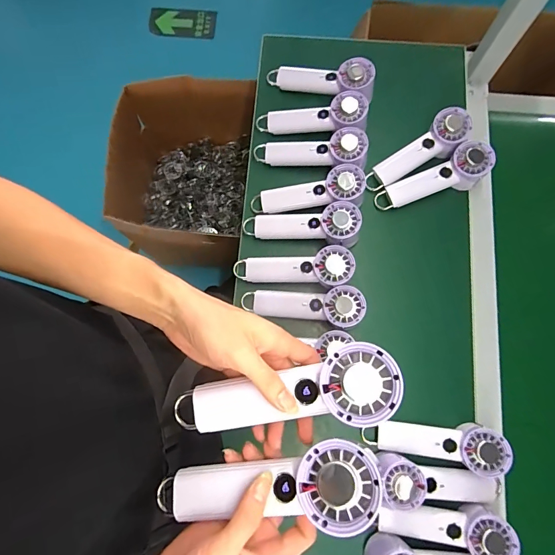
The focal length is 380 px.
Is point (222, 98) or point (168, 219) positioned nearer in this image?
point (222, 98)

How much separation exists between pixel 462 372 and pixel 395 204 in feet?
1.099

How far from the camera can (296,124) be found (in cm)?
69.7

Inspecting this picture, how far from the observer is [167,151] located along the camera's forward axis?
1.408 meters

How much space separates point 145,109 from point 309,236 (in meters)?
0.854

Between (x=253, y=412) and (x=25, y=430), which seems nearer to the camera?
(x=25, y=430)

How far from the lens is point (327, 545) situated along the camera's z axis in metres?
0.596

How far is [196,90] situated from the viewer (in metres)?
1.108

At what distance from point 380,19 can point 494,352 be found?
1083 millimetres

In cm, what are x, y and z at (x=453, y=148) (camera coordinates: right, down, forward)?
(30.2, -22.3, 64.8)

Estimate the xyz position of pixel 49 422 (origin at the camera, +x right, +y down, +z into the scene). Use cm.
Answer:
(-14.5, 9.3, 24.0)

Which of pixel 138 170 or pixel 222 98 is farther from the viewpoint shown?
pixel 138 170

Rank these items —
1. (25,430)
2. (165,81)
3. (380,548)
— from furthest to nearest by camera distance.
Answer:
(165,81)
(380,548)
(25,430)

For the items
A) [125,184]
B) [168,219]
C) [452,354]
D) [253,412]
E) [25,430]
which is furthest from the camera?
[125,184]

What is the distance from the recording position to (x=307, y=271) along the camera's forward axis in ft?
1.999

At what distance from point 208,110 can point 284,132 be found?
61.2 cm

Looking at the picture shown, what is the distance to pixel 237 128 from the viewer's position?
4.269ft

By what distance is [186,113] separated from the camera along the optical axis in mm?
1219

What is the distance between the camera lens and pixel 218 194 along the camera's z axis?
4.491 ft

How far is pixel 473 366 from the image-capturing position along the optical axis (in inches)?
26.89

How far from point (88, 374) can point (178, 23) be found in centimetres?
209.0

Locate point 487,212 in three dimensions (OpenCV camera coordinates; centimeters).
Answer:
(37.7, -11.6, 67.6)

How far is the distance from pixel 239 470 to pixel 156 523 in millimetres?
133
